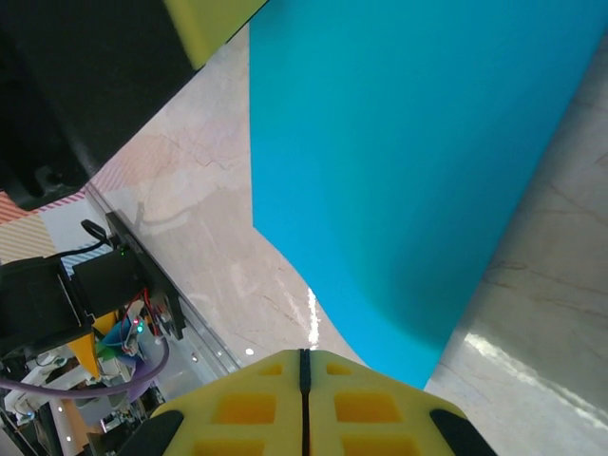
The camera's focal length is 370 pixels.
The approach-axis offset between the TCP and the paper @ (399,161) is 2 cm.
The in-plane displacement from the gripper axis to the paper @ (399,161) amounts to 2 cm to the right and 5 cm up.
